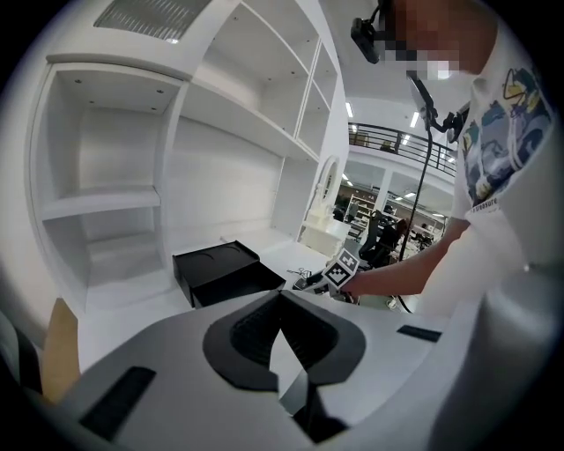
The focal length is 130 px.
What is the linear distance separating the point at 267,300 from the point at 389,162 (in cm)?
436.3

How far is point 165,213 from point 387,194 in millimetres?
4327

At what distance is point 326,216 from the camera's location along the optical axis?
160.9cm

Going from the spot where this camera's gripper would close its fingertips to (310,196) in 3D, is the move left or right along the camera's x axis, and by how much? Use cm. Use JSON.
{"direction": "right", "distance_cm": 18.3}

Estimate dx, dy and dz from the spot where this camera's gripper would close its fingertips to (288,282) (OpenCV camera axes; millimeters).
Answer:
(28, 156, 362)

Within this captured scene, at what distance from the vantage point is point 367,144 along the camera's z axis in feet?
10.408

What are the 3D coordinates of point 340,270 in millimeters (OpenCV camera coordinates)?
(162, 118, 322)

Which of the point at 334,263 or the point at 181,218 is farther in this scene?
the point at 181,218

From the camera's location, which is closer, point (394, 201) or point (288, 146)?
point (288, 146)

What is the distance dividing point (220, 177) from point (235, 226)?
0.275 m

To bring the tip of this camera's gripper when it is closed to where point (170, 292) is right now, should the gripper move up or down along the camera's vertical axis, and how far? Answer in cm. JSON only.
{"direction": "down", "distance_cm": 13.0}

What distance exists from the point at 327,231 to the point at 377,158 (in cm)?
332.4

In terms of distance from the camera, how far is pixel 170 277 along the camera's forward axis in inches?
11.10

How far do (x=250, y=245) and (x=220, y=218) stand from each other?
196 millimetres

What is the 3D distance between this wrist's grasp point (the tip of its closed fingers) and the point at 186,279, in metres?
0.283

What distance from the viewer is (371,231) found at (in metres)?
1.824

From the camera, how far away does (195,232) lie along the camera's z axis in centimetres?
52.5

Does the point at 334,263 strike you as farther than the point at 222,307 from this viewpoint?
Yes

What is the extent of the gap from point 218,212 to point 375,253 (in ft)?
7.008

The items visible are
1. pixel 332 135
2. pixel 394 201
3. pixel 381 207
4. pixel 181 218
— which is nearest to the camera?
pixel 181 218

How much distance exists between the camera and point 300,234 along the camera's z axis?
1433 millimetres

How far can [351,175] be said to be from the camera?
12.751ft

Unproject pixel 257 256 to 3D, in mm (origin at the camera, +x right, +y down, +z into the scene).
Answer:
(-73, 107, 451)

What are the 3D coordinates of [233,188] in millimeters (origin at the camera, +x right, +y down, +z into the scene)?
(-218, -181, 618)

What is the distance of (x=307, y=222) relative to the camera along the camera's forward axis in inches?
56.16

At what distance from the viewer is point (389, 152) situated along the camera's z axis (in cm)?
266.9

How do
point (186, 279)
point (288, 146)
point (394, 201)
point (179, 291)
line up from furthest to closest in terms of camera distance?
1. point (394, 201)
2. point (288, 146)
3. point (179, 291)
4. point (186, 279)
